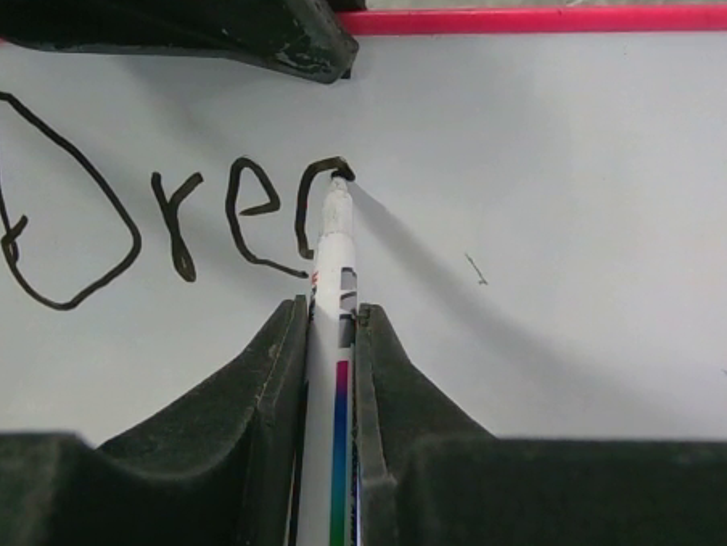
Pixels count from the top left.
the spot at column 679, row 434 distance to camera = 19.7 centimeters
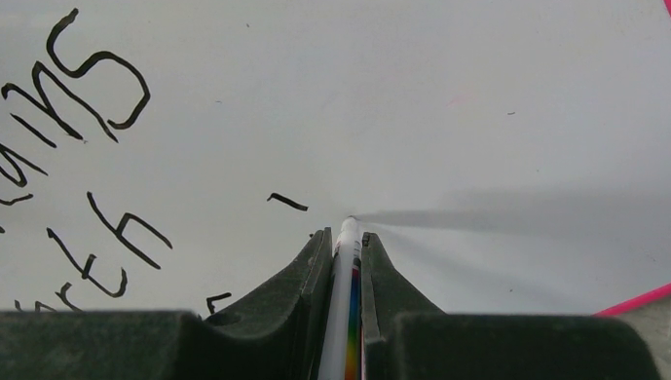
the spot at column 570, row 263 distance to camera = 19.6 centimeters
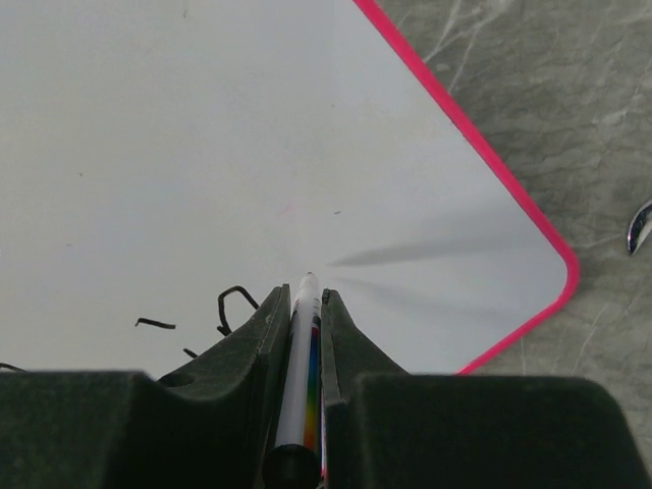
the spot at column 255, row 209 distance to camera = 20.0 centimeters
